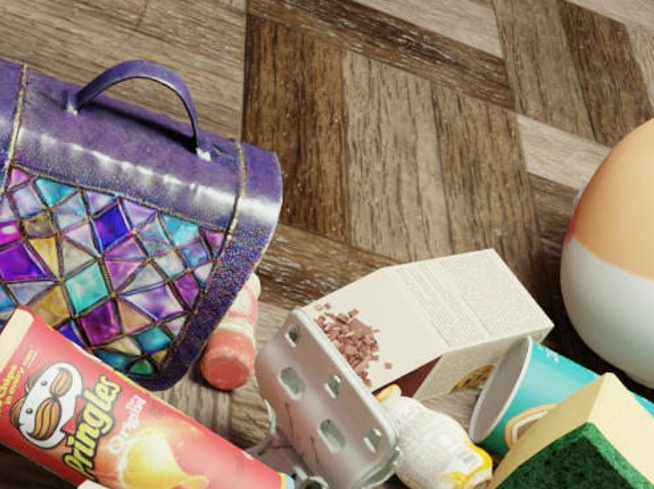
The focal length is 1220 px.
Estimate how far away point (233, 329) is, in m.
0.944
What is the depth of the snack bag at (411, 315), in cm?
103.8
